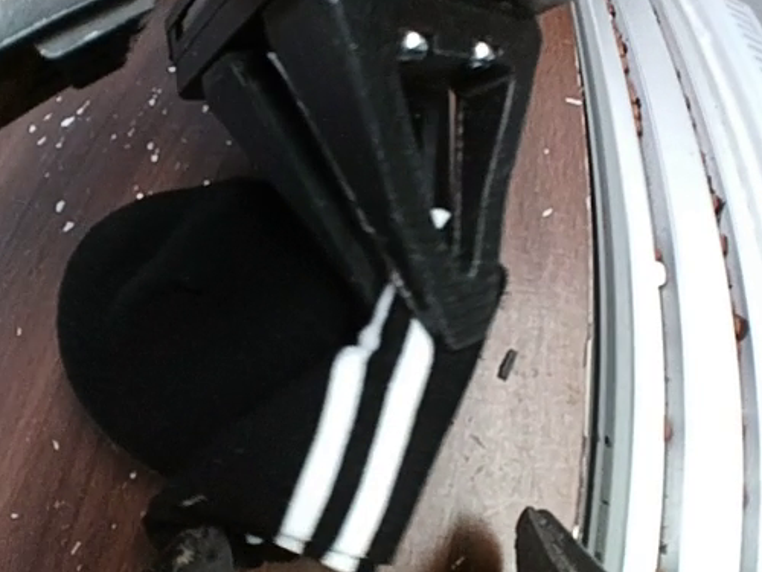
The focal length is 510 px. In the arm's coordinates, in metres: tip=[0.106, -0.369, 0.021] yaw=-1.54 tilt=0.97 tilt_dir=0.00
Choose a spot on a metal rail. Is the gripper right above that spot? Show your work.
Metal rail: at (628, 353)
Going straight down, the gripper lands at: (372, 537)
Error right in the image ≈ 0.072 m
Error up in the image ≈ 0.045 m
Image right, in the arm's axes = (cos(yaw), sin(yaw)) = (cos(-1.54), sin(-1.54)) = (0.031, -1.000)
Image up, in the arm's axes = (-sin(yaw), cos(yaw)) = (1.000, 0.031)
Move = error right × image right + error up × image up = 0.072 × (0.031, -1.000) + 0.045 × (1.000, 0.031) = (0.047, -0.071) m
Target = tip + move = (0.106, -0.369) + (0.047, -0.071) = (0.153, -0.440) m
Distance to move = √(0.047² + (-0.071)²) = 0.085 m
Lined up (within 0.02 m)? 0.085 ≥ 0.02, so no
